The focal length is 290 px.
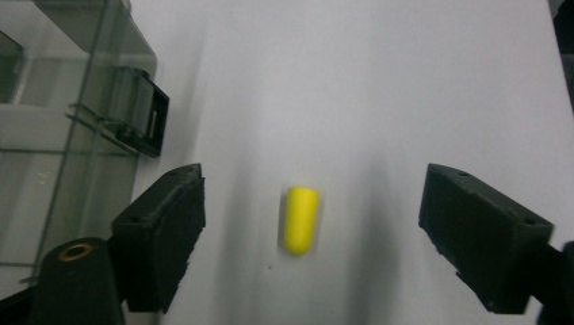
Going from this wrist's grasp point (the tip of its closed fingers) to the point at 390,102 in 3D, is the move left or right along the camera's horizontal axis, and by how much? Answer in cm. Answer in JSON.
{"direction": "right", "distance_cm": 3.8}

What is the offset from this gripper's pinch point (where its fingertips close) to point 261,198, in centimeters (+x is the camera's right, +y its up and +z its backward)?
(-2.0, -0.7, -0.9)

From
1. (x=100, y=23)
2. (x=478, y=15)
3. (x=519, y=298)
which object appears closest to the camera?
(x=519, y=298)

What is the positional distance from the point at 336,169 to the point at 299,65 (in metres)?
0.053

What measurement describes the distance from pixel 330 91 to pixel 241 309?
10.0 centimetres

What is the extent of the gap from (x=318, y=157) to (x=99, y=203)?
3.28 inches

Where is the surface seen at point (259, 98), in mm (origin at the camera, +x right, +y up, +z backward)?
(-13, 30, -135)

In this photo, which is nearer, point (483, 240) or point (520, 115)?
point (483, 240)

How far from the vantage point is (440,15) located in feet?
0.485

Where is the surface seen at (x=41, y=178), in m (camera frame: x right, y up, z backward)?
(-0.104, -0.006, -0.123)

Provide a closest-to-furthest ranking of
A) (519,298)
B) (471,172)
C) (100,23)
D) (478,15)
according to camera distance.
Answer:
(519,298) < (100,23) < (471,172) < (478,15)

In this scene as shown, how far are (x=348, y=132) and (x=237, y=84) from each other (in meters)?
0.056

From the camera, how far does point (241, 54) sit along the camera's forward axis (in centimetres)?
14.2

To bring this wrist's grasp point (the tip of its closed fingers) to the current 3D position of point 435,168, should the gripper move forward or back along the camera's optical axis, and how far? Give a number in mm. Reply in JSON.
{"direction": "back", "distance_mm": 29}

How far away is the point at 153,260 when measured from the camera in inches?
2.48

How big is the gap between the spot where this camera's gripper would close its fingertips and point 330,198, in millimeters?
15

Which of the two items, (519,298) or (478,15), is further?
(478,15)

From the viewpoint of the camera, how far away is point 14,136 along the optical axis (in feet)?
0.357

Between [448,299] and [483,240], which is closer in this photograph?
[483,240]

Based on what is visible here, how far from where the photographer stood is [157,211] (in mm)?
66

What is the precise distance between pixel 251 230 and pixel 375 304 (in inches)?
2.20

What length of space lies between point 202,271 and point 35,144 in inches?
3.32

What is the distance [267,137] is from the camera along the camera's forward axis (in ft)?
0.427

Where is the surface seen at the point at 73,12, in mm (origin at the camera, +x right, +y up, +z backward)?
(-81, 57, -110)

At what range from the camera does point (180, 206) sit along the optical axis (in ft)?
0.245

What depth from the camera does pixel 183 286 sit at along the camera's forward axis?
0.114m

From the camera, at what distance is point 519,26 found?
0.146 meters
